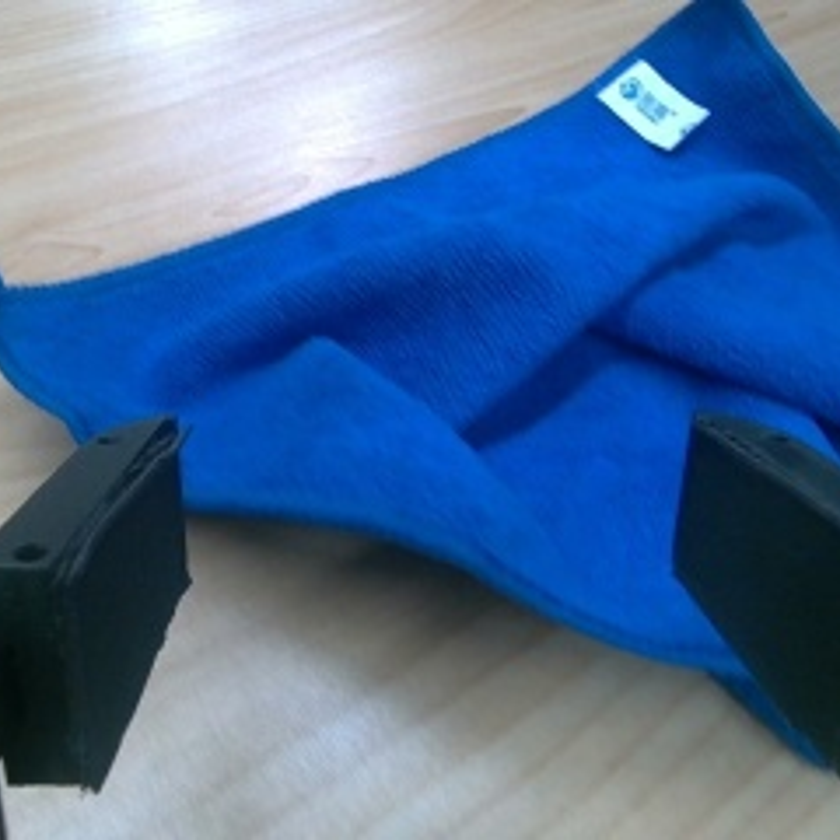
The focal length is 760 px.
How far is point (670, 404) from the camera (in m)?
0.198
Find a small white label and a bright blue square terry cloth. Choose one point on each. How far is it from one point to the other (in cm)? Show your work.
Small white label: at (645, 99), depth ≈ 28.1 cm
Bright blue square terry cloth: at (439, 355), depth ≈ 18.6 cm
Offset in the image plane ≈ 13.5 cm
Depth offset = 28.1 − 18.6 = 9.5 cm
Distance = √(offset in the image plane² + depth offset²) = √(13.5² + 9.5²) = 16.5 cm
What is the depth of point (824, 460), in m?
0.083
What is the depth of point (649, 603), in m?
0.163
